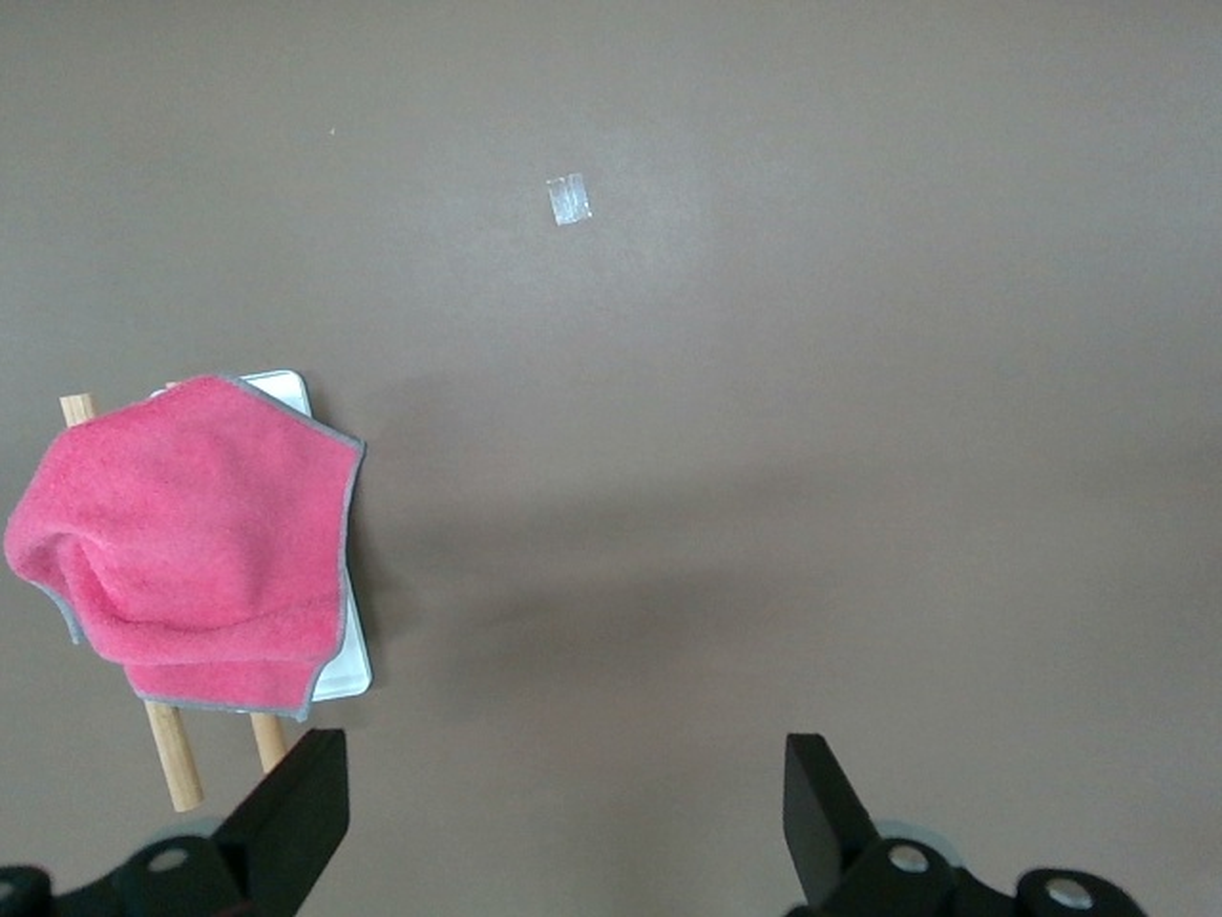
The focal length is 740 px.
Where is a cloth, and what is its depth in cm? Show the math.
Position in the image: (180, 520)
Opposite edges: (127, 675), (269, 398)
Span in pixels = √((269 - 127)² + (675 - 398)²) = 311 px
Real span ≈ 16.9 cm
Depth = focal length · real span / span in pixels = 740 · 16.9 / 311 = 40.2 cm
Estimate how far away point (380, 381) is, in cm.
50.9
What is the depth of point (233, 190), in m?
0.486
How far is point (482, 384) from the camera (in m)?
0.512
